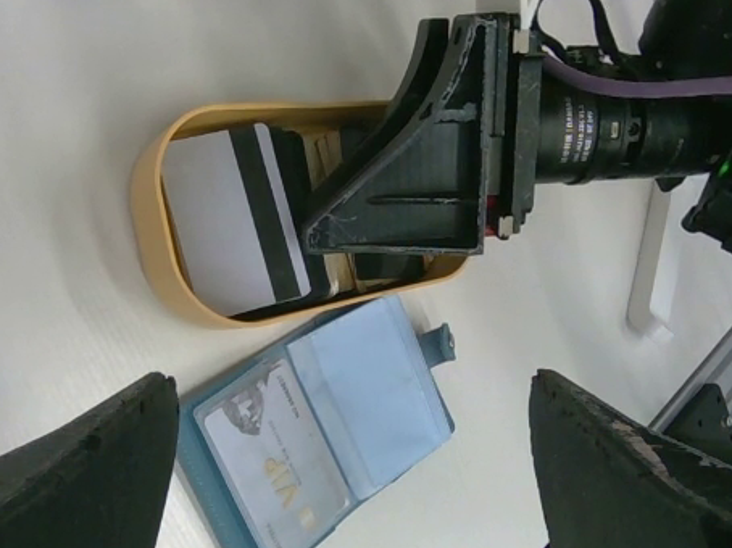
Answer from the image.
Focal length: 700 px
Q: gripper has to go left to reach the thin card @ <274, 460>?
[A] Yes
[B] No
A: A
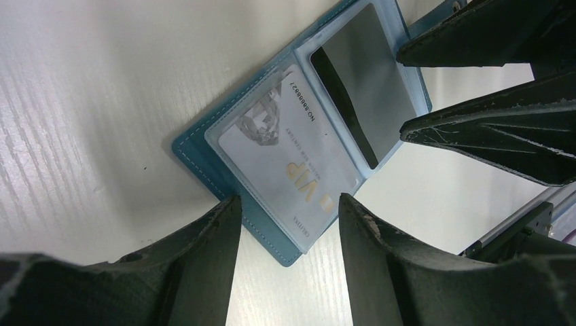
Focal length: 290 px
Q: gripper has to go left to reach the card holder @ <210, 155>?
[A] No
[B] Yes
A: B
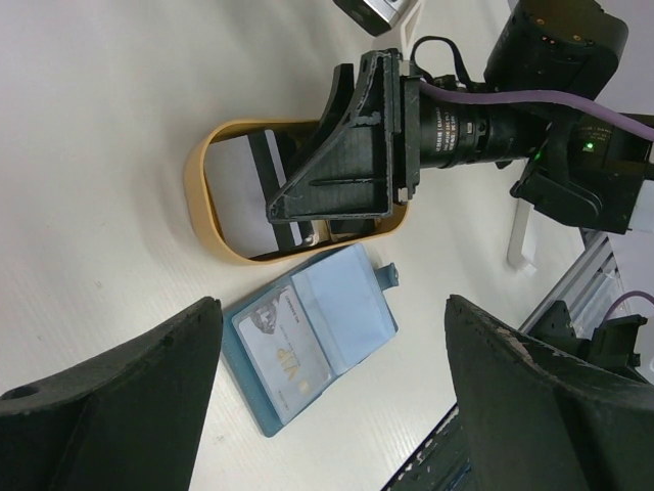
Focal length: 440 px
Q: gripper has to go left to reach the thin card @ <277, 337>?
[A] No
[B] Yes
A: B
